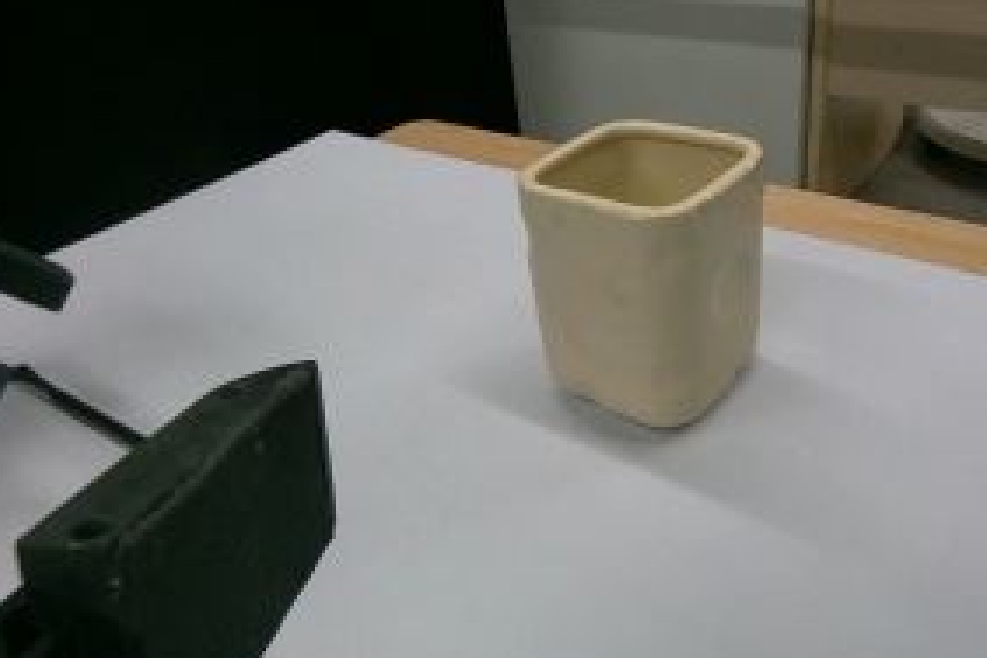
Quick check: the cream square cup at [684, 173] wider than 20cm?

No.

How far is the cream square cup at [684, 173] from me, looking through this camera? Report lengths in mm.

336mm.

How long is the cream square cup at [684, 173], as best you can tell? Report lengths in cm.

13.3cm.

